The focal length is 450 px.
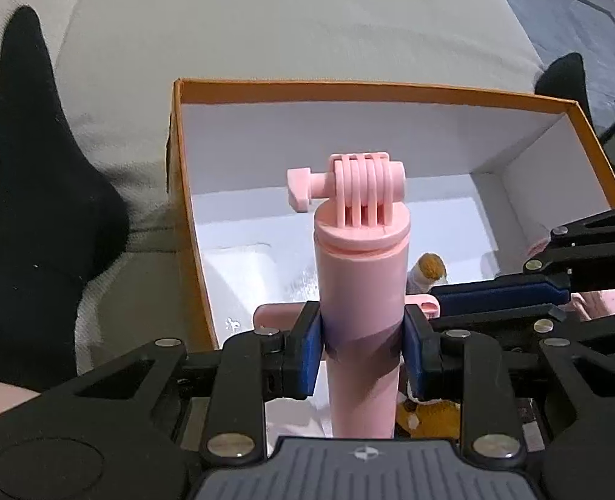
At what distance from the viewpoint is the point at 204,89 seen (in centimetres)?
20.7

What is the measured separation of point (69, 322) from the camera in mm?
247

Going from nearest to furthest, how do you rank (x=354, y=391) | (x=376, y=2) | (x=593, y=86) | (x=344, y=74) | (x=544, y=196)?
1. (x=354, y=391)
2. (x=544, y=196)
3. (x=344, y=74)
4. (x=376, y=2)
5. (x=593, y=86)

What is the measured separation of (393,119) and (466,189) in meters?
0.13

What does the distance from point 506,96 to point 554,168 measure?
9.7 centimetres

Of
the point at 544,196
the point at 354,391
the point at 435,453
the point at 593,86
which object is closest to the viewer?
the point at 435,453

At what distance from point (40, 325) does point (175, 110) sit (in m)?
0.14

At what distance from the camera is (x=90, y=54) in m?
0.35

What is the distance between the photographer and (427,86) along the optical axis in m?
0.25

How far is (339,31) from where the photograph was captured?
0.42m

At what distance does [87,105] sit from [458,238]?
32.4 centimetres

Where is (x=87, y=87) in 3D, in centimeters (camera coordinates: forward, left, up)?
(33.8, 19.2, 13.2)

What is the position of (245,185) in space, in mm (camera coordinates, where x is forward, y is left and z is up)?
(311, 43, 44)

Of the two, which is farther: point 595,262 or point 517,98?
point 517,98

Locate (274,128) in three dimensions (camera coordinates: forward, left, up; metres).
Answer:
(0.253, 0.020, 0.069)

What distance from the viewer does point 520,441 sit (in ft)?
0.20

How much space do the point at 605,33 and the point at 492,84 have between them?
1848 mm

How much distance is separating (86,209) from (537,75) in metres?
0.55

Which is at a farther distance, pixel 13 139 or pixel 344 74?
pixel 344 74

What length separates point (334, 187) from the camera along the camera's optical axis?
0.11 m

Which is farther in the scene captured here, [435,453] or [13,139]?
[13,139]

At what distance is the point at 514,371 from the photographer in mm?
87

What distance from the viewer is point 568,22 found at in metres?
1.54
